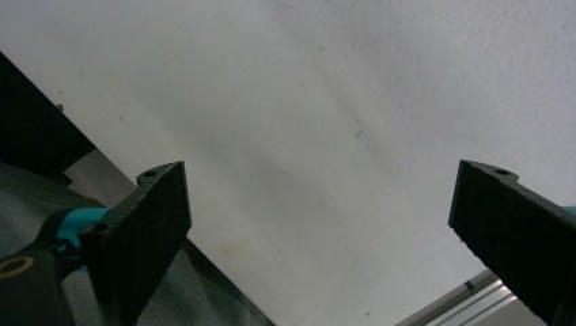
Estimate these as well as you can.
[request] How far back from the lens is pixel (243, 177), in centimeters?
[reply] That's 24.9cm.
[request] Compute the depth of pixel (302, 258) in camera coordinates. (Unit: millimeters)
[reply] Its depth is about 280mm.
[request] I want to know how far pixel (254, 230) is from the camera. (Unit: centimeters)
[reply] It's 26.6cm away.
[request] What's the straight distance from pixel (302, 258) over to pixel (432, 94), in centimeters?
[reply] I get 18.3cm.
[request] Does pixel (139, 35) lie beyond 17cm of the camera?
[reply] Yes
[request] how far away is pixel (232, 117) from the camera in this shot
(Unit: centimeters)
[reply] Roughly 23.4cm.
